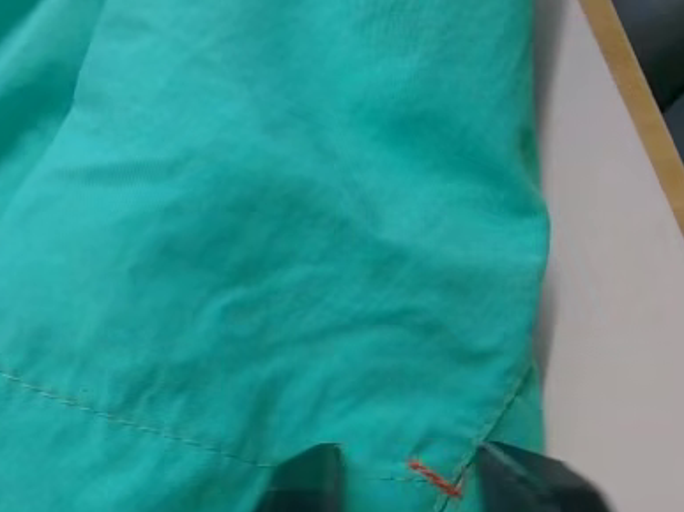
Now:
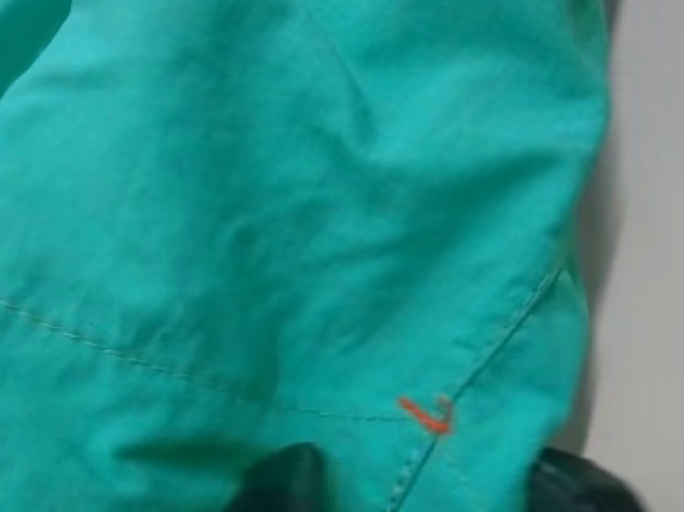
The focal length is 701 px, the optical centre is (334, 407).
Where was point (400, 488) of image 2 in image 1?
moved
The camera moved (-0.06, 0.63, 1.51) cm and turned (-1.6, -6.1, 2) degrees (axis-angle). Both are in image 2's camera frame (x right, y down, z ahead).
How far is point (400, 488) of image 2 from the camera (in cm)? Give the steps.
Same point in image 1: it moved, so can't triangulate
Depth ≈ 9.7 cm
